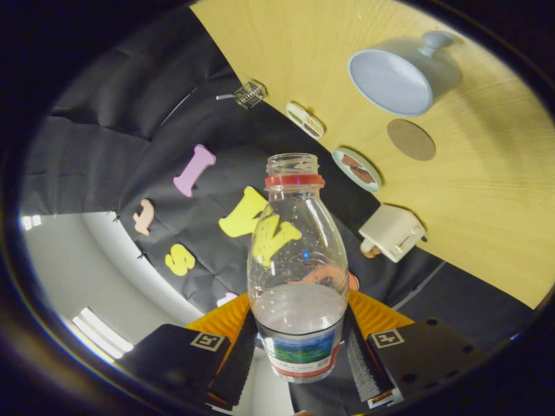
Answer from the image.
[INFO] the round brown coaster at 411,140 depth estimate (meters): 0.245
[INFO] the point at 212,296 depth estimate (meters): 1.083
[INFO] the white box at 391,232 depth estimate (meters): 0.482
[INFO] the small plate at 356,169 depth estimate (meters): 0.569
